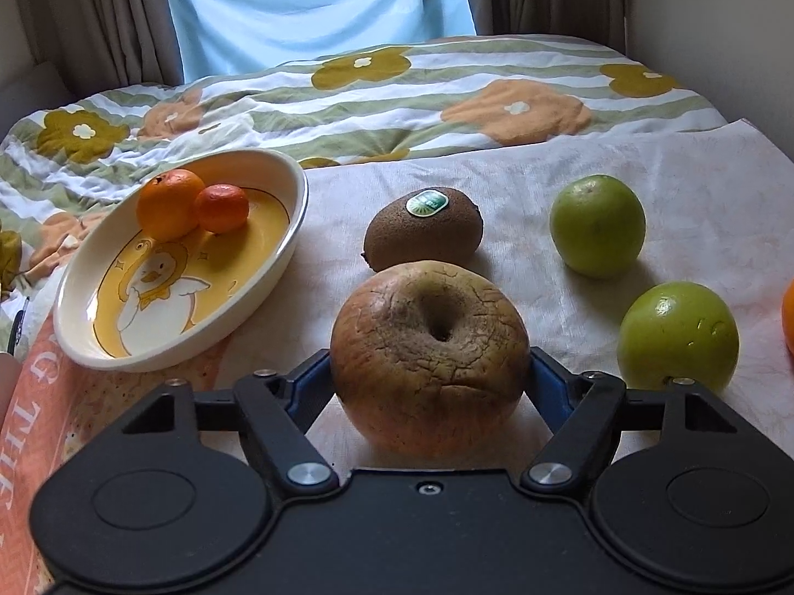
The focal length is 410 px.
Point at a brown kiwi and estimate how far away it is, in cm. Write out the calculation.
Position in the image: (449, 235)
Edge pixels: (366, 232), (483, 223)
Apparent span = √((483 - 366)² + (232 - 223)²) = 117 px
Actual span ≈ 6.1 cm
Depth = focal length × actual span / apparent span = 410 × 6.1 / 117 = 21.4 cm
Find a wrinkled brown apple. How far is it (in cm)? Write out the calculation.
Position in the image: (430, 351)
Edge pixels: (332, 333), (524, 384)
Apparent span = √((524 - 332)² + (384 - 333)²) = 199 px
Actual span ≈ 6.1 cm
Depth = focal length × actual span / apparent span = 410 × 6.1 / 199 = 12.6 cm
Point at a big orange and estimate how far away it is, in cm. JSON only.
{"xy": [165, 202], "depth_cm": 23.3}
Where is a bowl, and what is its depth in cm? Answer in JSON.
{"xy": [138, 304], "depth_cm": 21.7}
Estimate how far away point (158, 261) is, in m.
0.245
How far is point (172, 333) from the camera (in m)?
0.198
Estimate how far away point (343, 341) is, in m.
0.120
